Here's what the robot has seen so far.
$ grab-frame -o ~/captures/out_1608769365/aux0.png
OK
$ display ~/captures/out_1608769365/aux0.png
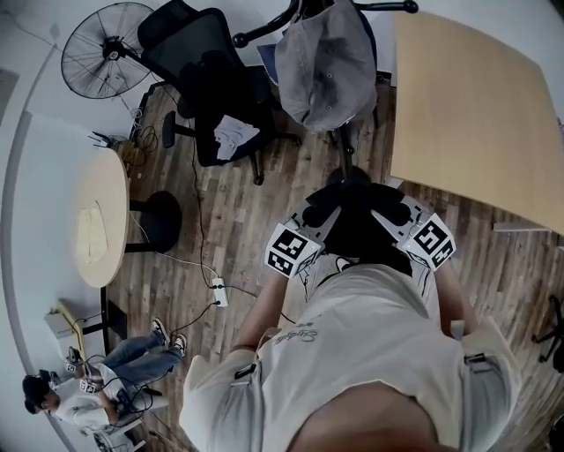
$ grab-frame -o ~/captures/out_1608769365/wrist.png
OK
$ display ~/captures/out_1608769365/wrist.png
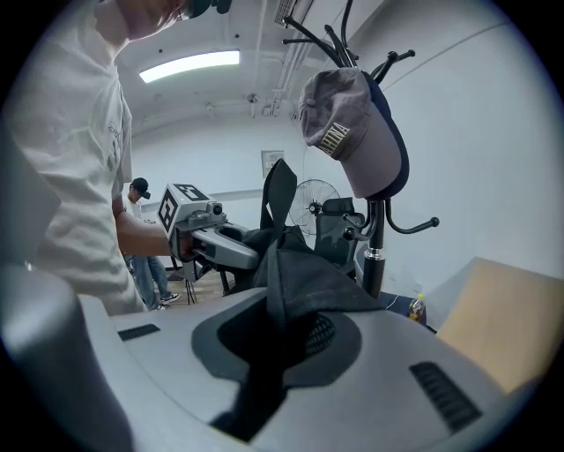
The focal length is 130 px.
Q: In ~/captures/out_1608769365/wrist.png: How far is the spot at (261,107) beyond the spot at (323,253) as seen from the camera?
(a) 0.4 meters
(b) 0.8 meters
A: (b)
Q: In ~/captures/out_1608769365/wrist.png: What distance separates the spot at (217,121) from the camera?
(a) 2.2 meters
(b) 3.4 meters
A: (a)
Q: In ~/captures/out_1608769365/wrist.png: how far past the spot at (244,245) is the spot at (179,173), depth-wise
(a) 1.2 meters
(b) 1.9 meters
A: (b)
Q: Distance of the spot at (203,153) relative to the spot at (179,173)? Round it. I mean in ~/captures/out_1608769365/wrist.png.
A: 0.6 meters
